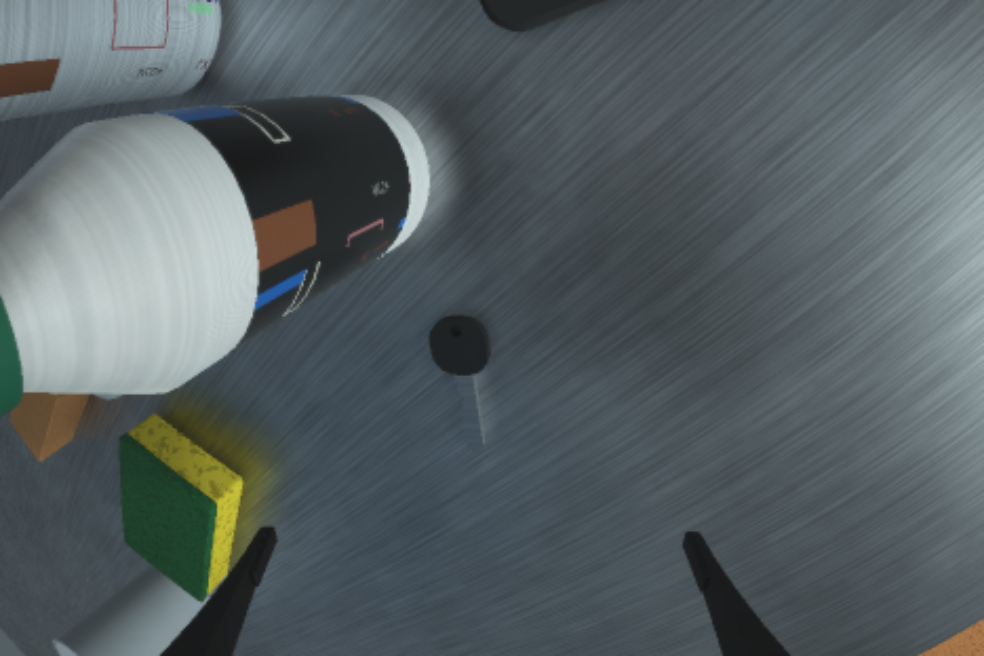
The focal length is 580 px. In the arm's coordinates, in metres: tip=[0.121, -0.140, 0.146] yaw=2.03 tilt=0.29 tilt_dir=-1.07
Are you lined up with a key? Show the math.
Key: pixel (464, 365)
Spot straight below the gripper: (533, 420)
Gap right in the image ≈ -0.024 m
Gap up in the image ≈ 0.020 m
Image right, in the arm's axes = (cos(yaw), sin(yaw)) = (cos(2.03), sin(2.03)) = (-0.443, 0.896)
Image up, in the arm's axes = (-sin(yaw), cos(yaw)) = (-0.896, -0.443)
Move = gap right × image right + gap up × image up = -0.024 × (-0.443, 0.896) + 0.020 × (-0.896, -0.443) = (-0.007, -0.030) m
New position = tip + move = (0.121, -0.140) + (-0.007, -0.030) = (0.114, -0.170) m
Length of the move = √((-0.007)² + (-0.030)²) = 0.031 m
Lined up (within 0.02 m)? 0.031 ≥ 0.02, so no
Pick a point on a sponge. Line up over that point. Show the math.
Sponge: pixel (178, 505)
Spot straight below the gripper: (533, 420)
Gap right in the image ≈ -0.162 m
Gap up in the image ≈ -0.068 m
Image right, in the arm's axes = (cos(yaw), sin(yaw)) = (cos(2.03), sin(2.03)) = (-0.443, 0.896)
Image up, in the arm's axes = (-sin(yaw), cos(yaw)) = (-0.896, -0.443)
Move = gap right × image right + gap up × image up = -0.162 × (-0.443, 0.896) + (-0.068) × (-0.896, -0.443) = (0.133, -0.115) m
New position = tip + move = (0.121, -0.140) + (0.133, -0.115) = (0.254, -0.255) m
Length of the move = √(0.133² + (-0.115)²) = 0.176 m
Lined up before moving (within 0.02 m)? 0.176 ≥ 0.02, so no
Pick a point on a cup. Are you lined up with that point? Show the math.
Cup: pixel (127, 633)
Spot straight below the gripper: (533, 420)
Gap right in the image ≈ -0.211 m
Gap up in the image ≈ -0.161 m
Image right, in the arm's axes = (cos(yaw), sin(yaw)) = (cos(2.03), sin(2.03)) = (-0.443, 0.896)
Image up, in the arm's axes = (-sin(yaw), cos(yaw)) = (-0.896, -0.443)
Move = gap right × image right + gap up × image up = -0.211 × (-0.443, 0.896) + (-0.161) × (-0.896, -0.443) = (0.238, -0.118) m
New position = tip + move = (0.121, -0.140) + (0.238, -0.118) = (0.359, -0.258) m
Length of the move = √(0.238² + (-0.118)²) = 0.266 m
Lined up (within 0.02 m)? 0.266 ≥ 0.02, so no
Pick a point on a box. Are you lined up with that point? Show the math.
Box: pixel (47, 420)
Spot straight below the gripper: (533, 420)
Gap right in the image ≈ -0.262 m
Gap up in the image ≈ -0.045 m
Image right, in the arm's axes = (cos(yaw), sin(yaw)) = (cos(2.03), sin(2.03)) = (-0.443, 0.896)
Image up, in the arm's axes = (-sin(yaw), cos(yaw)) = (-0.896, -0.443)
Move = gap right × image right + gap up × image up = -0.262 × (-0.443, 0.896) + (-0.045) × (-0.896, -0.443) = (0.156, -0.215) m
New position = tip + move = (0.121, -0.140) + (0.156, -0.215) = (0.277, -0.355) m
Length of the move = √(0.156² + (-0.215)²) = 0.266 m
Lined up (within 0.02 m)? 0.266 ≥ 0.02, so no
